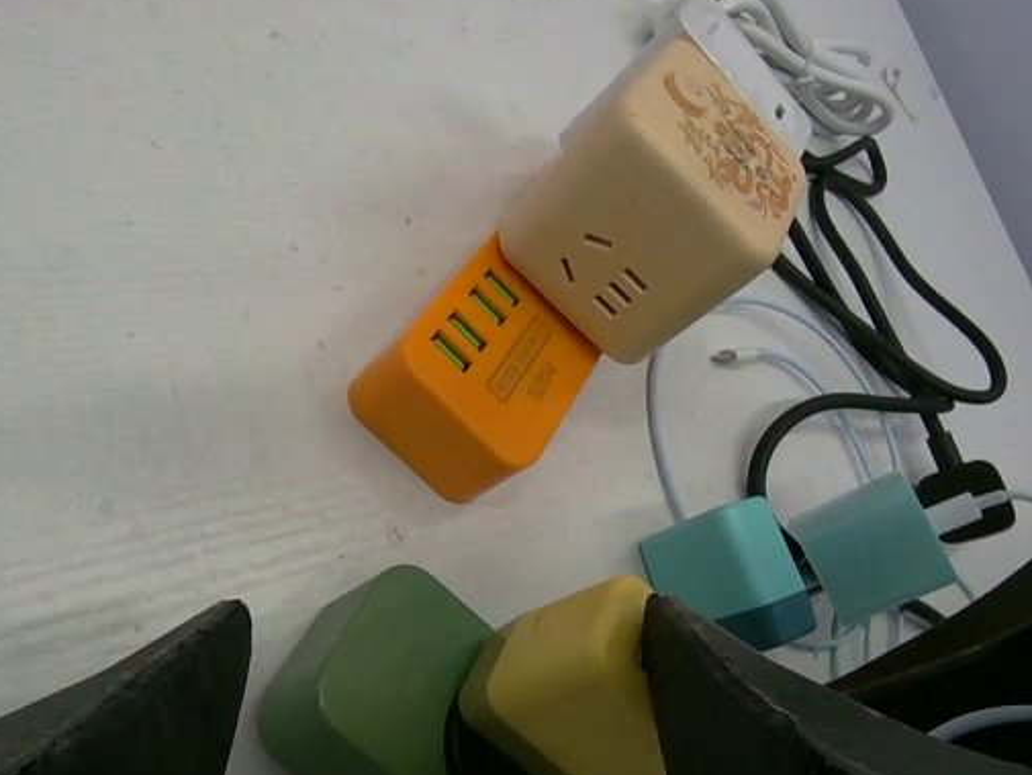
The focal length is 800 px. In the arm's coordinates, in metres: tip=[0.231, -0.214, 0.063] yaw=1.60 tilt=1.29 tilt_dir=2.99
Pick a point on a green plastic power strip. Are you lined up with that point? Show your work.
Green plastic power strip: pixel (358, 702)
Spot straight below the gripper: (380, 641)
Gap right in the picture ≈ -0.004 m
Gap up in the picture ≈ -0.013 m
Picture right, in the arm's axes = (cos(yaw), sin(yaw)) = (cos(1.60), sin(1.60)) = (-0.029, 1.000)
Picture up, in the arm's axes = (-sin(yaw), cos(yaw)) = (-1.000, -0.029)
Move = gap right · picture right + gap up · picture up = -0.004 · (-0.029, 1.000) + (-0.013) · (-1.000, -0.029) = (0.013, -0.004) m
Target = tip + move = (0.231, -0.214) + (0.013, -0.004) = (0.244, -0.218) m
Distance to move = √(0.013² + (-0.004)²) = 0.014 m
Lined up (within 0.02 m)? 0.014 < 0.02, so yes
